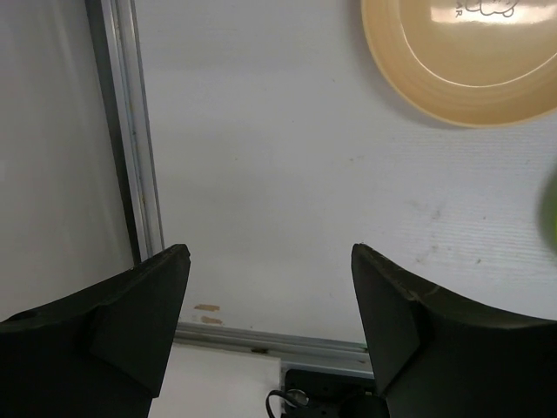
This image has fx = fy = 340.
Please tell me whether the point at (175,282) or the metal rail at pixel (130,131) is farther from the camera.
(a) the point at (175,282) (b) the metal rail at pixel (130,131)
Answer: (b) the metal rail at pixel (130,131)
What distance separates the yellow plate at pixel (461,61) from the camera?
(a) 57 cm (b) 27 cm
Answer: (b) 27 cm
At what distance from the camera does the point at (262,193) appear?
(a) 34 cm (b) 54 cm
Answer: (a) 34 cm
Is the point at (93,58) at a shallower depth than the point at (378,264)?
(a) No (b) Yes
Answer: (a) No
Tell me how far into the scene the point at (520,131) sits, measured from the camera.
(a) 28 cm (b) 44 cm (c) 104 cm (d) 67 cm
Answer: (a) 28 cm
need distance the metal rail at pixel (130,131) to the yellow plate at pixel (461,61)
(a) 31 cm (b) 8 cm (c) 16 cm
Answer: (a) 31 cm
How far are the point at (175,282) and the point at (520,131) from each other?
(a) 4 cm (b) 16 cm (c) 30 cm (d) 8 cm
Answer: (c) 30 cm
